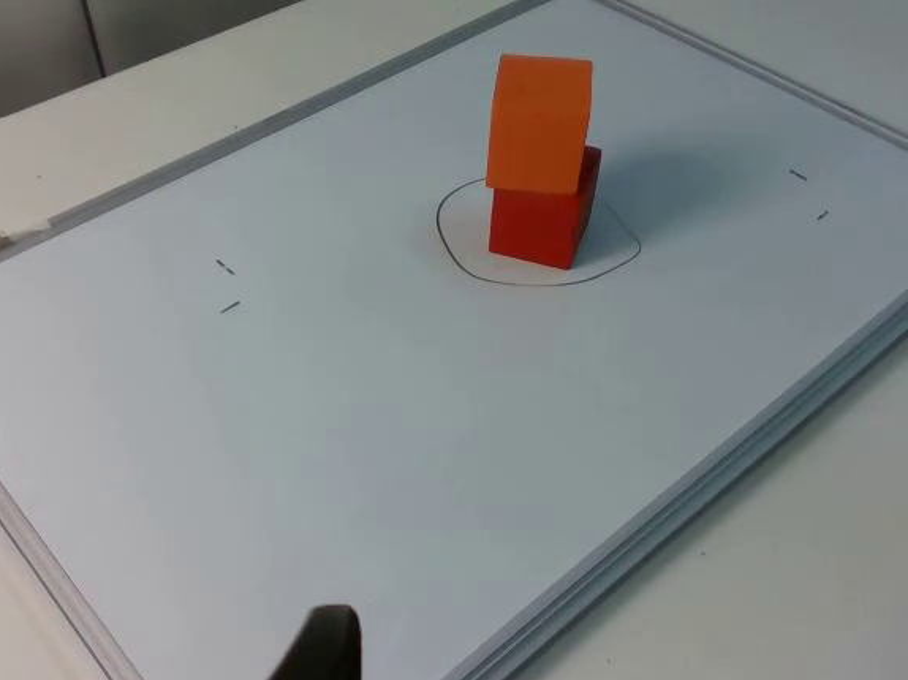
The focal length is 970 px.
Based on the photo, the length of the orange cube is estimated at 69 mm.
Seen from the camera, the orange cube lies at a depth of 493 mm.
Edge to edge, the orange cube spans 49 mm.
